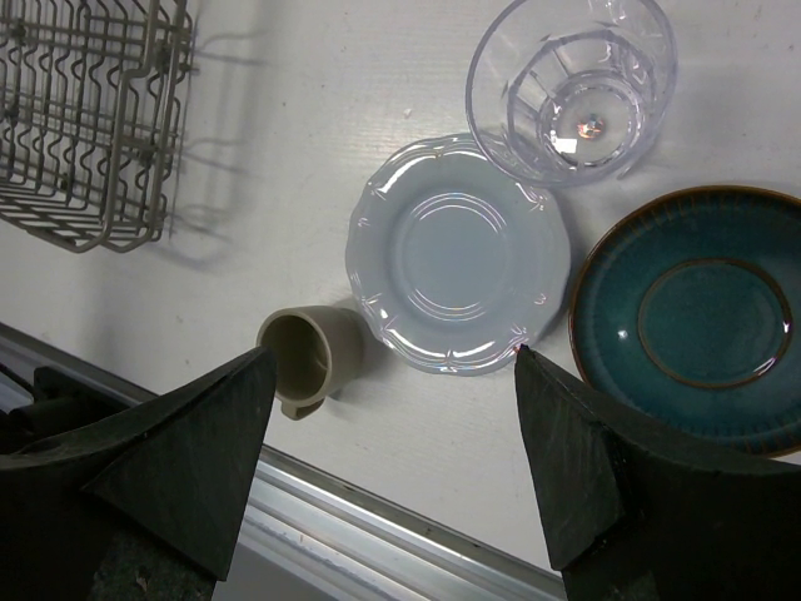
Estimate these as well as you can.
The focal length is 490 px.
What lateral offset do the fingertips have to make up to be aligned with the dark teal plate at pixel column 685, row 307? I need it in cm. Digits only. Use signs: + is right.
Answer:
+15.1
Tell me how much farther the gripper must advance to line up with the dark teal plate. I need it in cm. Digits only.
Answer:
8.3
